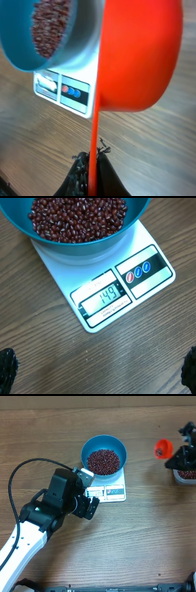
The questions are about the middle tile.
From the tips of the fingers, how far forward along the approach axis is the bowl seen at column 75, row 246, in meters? approx. 0.102 meters
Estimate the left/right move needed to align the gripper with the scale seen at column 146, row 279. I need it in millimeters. 61 millimeters right
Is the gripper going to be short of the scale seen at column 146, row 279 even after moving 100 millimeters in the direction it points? yes
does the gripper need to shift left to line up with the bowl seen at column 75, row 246 yes
